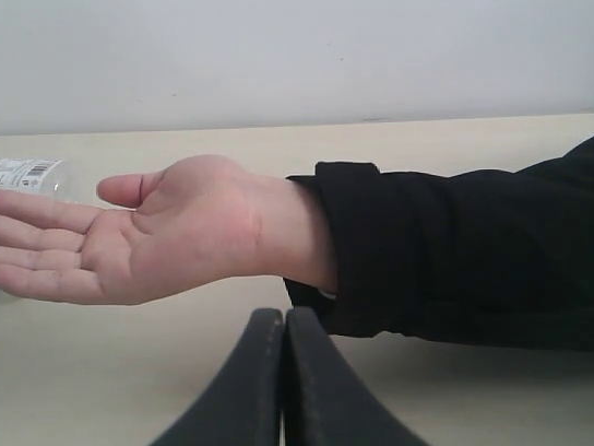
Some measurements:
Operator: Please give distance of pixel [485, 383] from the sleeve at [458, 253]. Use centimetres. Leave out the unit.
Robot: 13.8
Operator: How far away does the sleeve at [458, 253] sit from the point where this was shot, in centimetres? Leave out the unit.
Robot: 25.1
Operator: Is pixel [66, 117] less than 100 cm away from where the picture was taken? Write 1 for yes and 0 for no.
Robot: 1
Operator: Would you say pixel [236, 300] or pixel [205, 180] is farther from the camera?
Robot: pixel [236, 300]
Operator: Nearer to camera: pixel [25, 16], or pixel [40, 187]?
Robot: pixel [40, 187]
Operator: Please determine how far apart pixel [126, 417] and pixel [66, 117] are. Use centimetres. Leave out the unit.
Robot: 45.4
